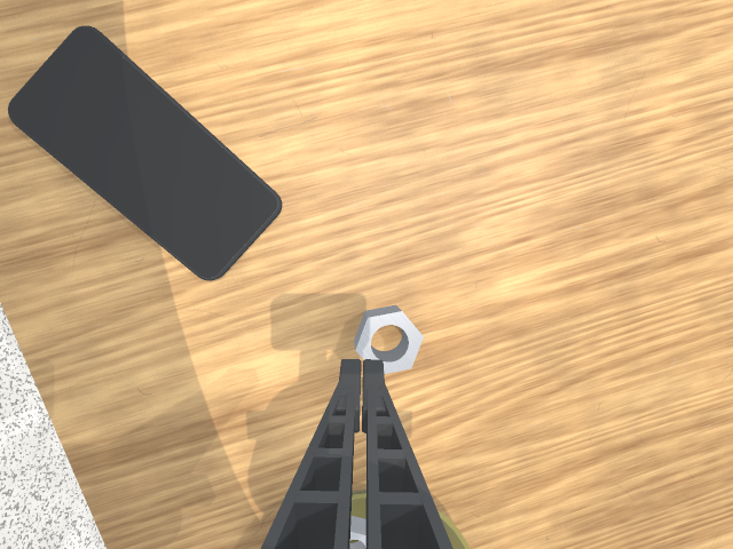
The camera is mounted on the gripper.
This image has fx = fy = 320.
> In the gripper's frame of reference, is the phone up or down from the jaws' axis, and how much, in cm?
7.4 cm up
> If the gripper moves 20 cm in the direction it points, is it still short of the nut @ (395, 355), or not?
no
> How far in front of the tool tip does the phone sit along the tool axis, ignoring sideways offset, in cm?
10.2 cm
> The nut @ (395, 355) sits on which side of the fingers, left or right?
right
